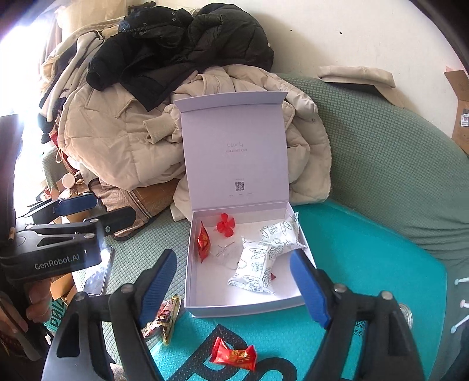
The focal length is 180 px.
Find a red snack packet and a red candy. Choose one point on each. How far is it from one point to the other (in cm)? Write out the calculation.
Red snack packet: at (203, 243), depth ≈ 33.9 cm
Red candy: at (234, 356), depth ≈ 19.5 cm
Offset across the image ≈ 16.1 cm
Depth offset = 33.9 − 19.5 = 14.4 cm
Total distance = √(offset across the image² + depth offset²) = √(16.1² + 14.4²) = 21.6 cm
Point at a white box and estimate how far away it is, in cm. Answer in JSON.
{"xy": [217, 290], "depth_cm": 30.8}
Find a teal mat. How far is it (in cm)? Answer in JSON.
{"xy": [366, 264], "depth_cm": 31.0}
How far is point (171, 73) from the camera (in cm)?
38.2
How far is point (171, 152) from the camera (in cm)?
36.7
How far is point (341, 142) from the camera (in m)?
0.40
